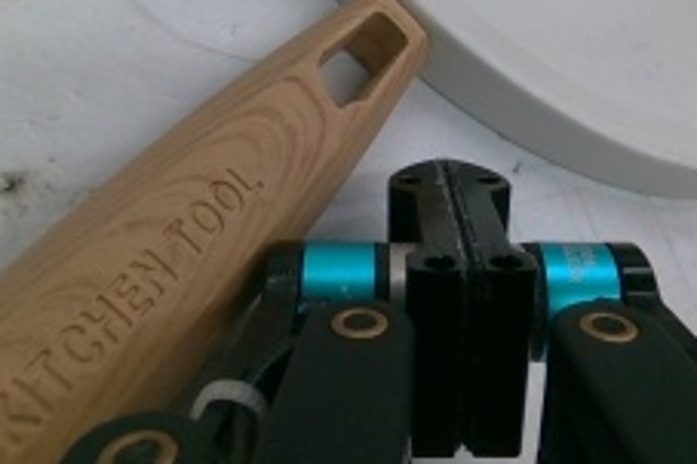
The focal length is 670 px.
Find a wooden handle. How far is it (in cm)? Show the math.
Position in the image: (81, 339)
Opposite edges: (34, 245), (167, 398)
Apparent size = sqrt((167 - 34)^2 + (398 - 245)^2) = 203 px
Actual size: about 2.3 cm
Depth = focal length * actual size / apparent size = 670 * 2.3 / 203 = 7.6 cm
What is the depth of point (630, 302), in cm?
7.7
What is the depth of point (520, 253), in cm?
7.6
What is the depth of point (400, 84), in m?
0.110
